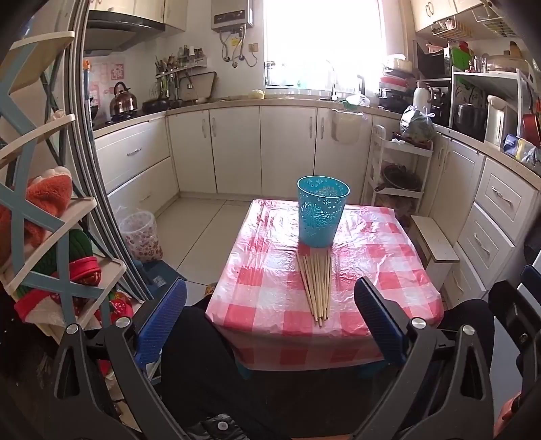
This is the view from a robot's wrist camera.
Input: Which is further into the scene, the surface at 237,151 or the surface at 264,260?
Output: surface at 237,151
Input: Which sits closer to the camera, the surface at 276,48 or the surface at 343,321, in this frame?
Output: surface at 343,321
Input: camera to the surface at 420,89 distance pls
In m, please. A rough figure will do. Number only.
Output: 0.93
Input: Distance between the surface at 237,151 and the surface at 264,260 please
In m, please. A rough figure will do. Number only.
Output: 1.11
